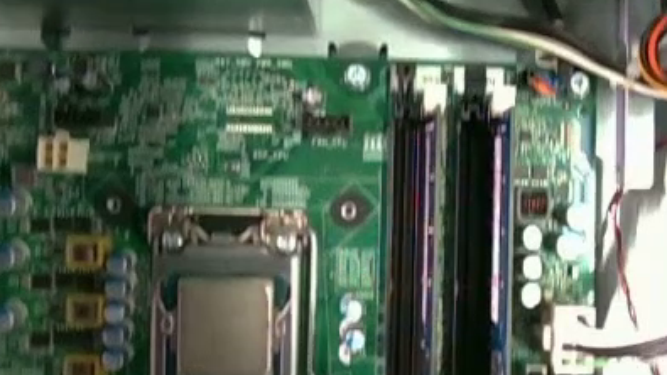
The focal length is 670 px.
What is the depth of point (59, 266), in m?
0.212
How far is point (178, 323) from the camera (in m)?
0.208
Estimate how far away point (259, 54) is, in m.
0.220
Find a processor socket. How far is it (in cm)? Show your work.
Pixel: (227, 328)
Endpoints: (152, 320), (301, 320)
Apparent size = 301 - 152 = 149 px
Real size ~ 4.6 cm
Depth = focal length * real size / apparent size = 670 * 4.6 / 149 = 20.7 cm
